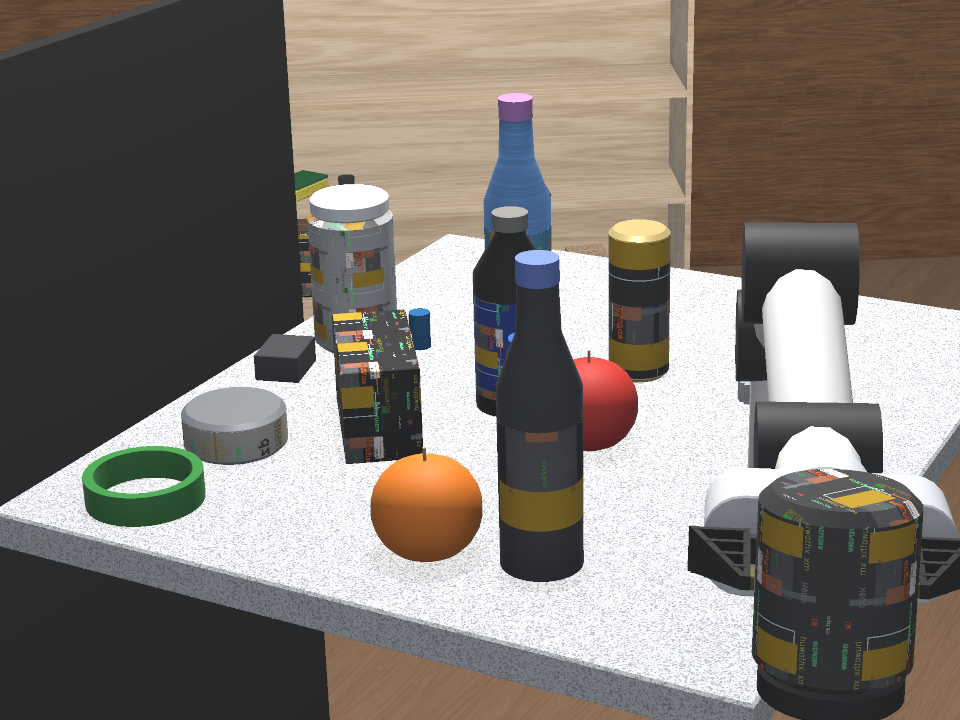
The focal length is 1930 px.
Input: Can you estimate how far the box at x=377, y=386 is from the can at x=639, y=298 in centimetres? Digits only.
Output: 26
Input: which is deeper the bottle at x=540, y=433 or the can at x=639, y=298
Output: can
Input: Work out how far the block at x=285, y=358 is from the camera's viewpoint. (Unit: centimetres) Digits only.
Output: 169
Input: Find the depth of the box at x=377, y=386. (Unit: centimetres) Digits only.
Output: 152
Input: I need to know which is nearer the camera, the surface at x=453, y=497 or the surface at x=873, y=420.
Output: surface at x=873, y=420
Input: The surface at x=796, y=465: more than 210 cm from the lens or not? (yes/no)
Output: no
